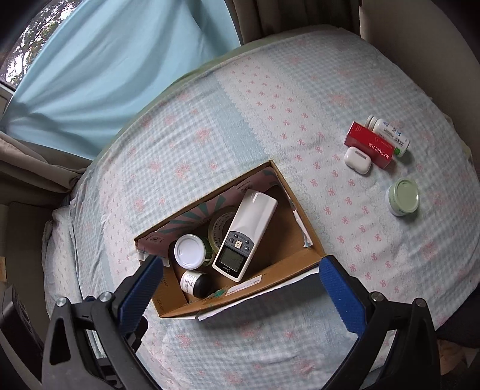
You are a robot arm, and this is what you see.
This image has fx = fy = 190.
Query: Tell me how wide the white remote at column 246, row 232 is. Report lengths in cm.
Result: 5.8 centimetres
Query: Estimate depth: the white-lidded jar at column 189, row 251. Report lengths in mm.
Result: 350 millimetres
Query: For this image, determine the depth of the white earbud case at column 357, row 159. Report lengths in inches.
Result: 12.2 inches
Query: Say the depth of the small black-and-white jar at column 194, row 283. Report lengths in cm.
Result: 33.2 centimetres
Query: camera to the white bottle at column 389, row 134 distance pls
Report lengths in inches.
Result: 10.4 inches
